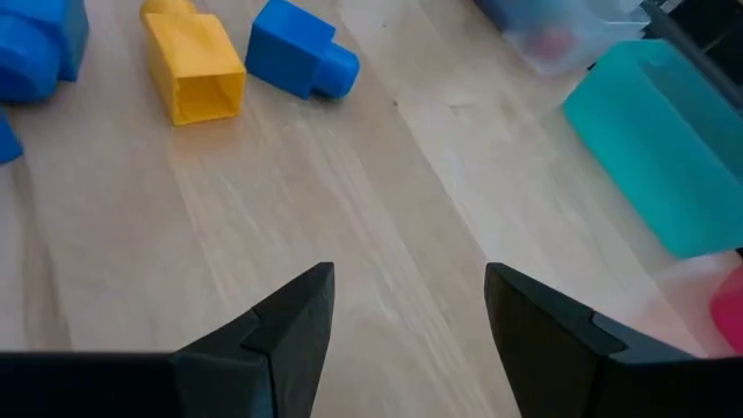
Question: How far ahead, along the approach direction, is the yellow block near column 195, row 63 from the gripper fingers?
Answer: 7.4 cm

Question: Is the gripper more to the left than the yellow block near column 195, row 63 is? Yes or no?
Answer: No

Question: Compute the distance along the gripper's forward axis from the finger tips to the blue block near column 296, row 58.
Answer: 11.5 cm

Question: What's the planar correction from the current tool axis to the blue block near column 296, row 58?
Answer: 5.1 cm left and 6.1 cm up

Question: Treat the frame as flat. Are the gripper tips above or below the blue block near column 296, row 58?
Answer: Below

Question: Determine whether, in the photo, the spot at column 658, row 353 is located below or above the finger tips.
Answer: Below

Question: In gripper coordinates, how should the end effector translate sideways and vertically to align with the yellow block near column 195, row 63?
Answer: 8.6 cm left and 5.8 cm up

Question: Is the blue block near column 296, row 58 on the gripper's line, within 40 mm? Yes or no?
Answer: No

